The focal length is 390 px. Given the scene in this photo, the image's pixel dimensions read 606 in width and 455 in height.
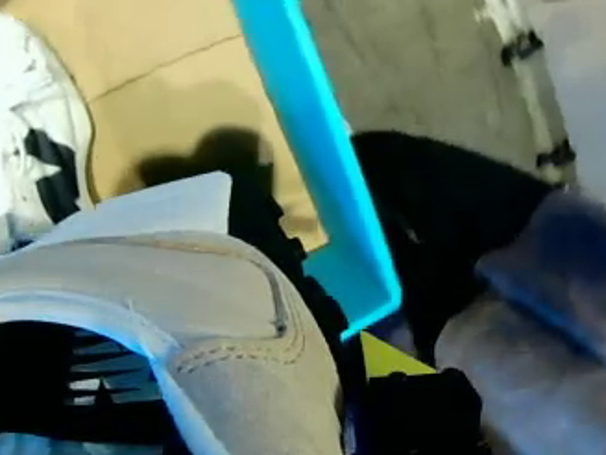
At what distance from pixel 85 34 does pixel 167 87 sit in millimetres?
94

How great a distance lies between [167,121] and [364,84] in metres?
0.960

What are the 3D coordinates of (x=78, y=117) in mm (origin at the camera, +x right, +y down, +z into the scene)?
(-185, -85, 271)

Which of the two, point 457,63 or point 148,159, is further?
point 457,63

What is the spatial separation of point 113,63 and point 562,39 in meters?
1.415

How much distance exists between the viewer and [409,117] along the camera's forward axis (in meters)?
1.215

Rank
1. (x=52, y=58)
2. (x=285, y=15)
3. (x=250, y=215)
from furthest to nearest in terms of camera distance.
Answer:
(x=52, y=58), (x=285, y=15), (x=250, y=215)

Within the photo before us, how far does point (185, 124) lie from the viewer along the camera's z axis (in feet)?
1.038

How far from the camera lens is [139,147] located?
31.2 centimetres

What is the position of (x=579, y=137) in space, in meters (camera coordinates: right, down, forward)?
(1.108, -0.340, 1.249)

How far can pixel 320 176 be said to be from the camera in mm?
290

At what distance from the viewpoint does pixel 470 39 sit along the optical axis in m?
1.199

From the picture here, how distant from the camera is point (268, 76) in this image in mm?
304

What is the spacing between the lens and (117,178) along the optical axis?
1.030 feet

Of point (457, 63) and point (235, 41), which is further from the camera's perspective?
point (457, 63)

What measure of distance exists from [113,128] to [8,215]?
0.418 feet

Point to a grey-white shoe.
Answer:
[148,339]

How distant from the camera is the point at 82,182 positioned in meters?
0.281
